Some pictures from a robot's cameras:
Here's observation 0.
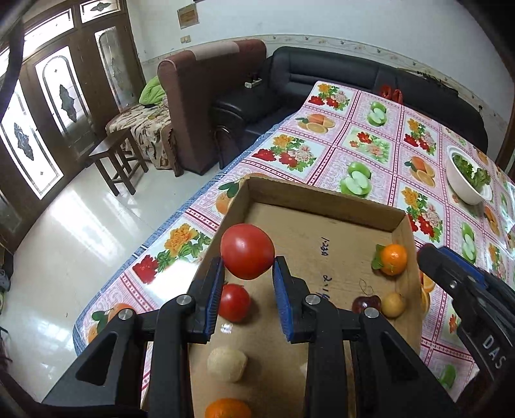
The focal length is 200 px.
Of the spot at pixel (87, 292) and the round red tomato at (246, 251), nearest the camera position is the round red tomato at (246, 251).
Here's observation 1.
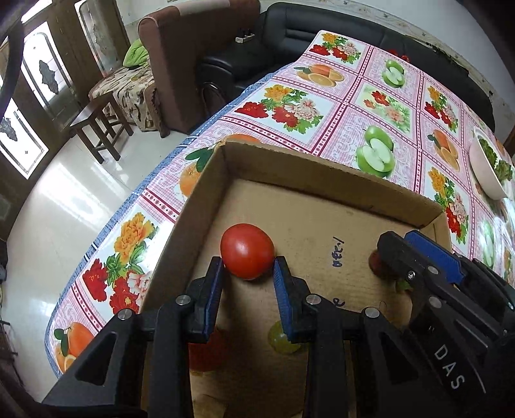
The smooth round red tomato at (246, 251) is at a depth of 11 centimetres.
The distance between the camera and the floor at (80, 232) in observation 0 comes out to 131 centimetres.
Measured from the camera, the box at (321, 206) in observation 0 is 22 centimetres away.
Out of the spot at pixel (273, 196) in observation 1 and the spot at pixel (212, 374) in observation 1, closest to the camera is the spot at pixel (212, 374) in observation 1.
